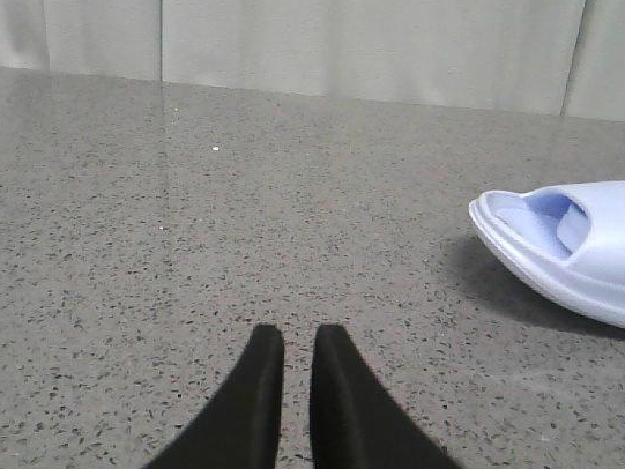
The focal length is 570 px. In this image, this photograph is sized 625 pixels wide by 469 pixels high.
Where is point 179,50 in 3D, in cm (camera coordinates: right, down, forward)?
(-13.8, -19.2, 58.2)

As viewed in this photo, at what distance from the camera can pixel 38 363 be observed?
0.726ft

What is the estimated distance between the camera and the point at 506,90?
0.616 metres

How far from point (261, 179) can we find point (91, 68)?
0.311 metres

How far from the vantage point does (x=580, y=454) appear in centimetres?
20.9

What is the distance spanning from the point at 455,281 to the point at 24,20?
521 mm

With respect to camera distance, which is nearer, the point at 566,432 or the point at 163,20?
the point at 566,432

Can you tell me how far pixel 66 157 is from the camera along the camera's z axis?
39.9 centimetres

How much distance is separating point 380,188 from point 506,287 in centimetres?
12.8

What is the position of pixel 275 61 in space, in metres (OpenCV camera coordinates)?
(-0.039, -0.182, 0.590)

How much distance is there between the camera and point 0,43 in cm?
58.6

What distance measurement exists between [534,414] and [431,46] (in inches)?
17.95

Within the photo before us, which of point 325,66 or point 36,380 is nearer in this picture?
point 36,380

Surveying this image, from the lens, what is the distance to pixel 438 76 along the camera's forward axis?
607 millimetres

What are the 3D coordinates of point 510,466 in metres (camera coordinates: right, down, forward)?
(0.067, 0.078, 0.202)

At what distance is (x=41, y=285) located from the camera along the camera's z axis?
0.264 meters

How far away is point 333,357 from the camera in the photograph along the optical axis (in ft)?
0.322

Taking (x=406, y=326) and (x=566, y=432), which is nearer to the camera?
(x=566, y=432)

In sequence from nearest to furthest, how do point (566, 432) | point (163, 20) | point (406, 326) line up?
point (566, 432) → point (406, 326) → point (163, 20)

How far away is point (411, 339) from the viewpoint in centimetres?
25.6

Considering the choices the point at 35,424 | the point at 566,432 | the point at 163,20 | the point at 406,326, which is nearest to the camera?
the point at 35,424

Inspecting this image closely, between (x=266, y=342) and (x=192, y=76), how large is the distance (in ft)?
1.774

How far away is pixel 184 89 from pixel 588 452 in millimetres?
493
